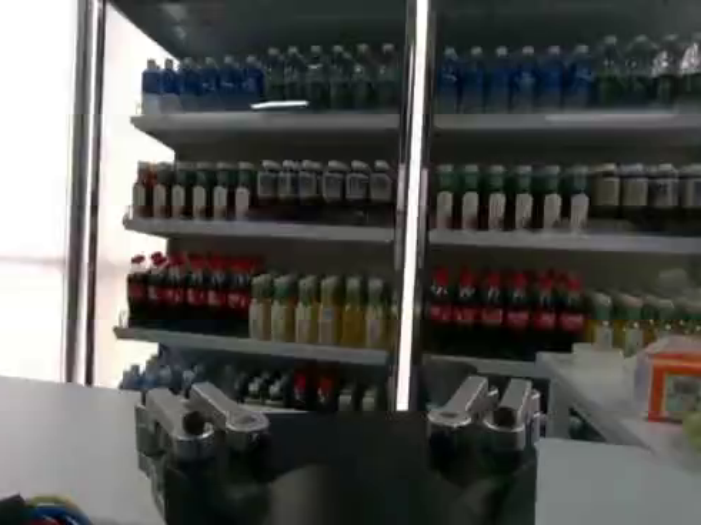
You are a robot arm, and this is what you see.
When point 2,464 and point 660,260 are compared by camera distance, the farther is point 660,260.
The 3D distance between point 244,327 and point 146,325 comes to 1.1 ft.
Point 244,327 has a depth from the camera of 4.9 ft.
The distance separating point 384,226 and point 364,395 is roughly 1.7 ft.
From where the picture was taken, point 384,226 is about 4.7 ft away.
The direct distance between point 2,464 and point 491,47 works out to 5.7 ft.
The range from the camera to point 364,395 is 4.8 ft.
